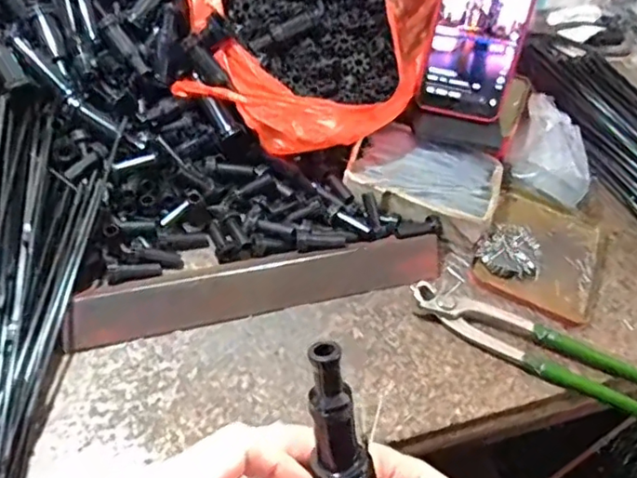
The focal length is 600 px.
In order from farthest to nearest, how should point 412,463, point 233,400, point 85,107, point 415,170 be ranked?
point 415,170 → point 85,107 → point 233,400 → point 412,463

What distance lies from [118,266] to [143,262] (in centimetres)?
1.8

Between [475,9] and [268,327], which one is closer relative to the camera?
[268,327]

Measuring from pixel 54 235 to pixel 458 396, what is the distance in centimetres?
30.9

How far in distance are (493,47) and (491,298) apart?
212 millimetres

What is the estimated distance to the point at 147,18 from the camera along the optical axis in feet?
1.649

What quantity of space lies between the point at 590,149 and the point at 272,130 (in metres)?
0.323

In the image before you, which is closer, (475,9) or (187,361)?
(187,361)

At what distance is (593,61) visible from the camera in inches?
27.53

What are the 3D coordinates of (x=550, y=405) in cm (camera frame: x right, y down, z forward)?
(17.3, 12.5, 44.9)

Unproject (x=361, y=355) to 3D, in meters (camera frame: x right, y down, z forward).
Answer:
(0.032, 0.086, 0.444)

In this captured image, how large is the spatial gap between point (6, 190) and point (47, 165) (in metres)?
0.039

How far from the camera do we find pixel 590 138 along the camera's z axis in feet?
1.938

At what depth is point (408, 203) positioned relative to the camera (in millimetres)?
507

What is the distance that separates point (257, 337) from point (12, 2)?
1.123ft

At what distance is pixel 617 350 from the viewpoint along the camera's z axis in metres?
0.476

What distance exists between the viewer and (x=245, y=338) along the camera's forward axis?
43.8 centimetres

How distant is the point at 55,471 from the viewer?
36.5 centimetres

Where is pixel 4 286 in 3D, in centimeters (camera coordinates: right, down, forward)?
(-20.2, 3.1, 38.8)

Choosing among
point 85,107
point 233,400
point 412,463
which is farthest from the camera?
point 85,107

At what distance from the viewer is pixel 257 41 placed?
1.737 feet

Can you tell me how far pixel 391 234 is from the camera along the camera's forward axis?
1.632ft

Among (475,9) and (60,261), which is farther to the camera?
(475,9)
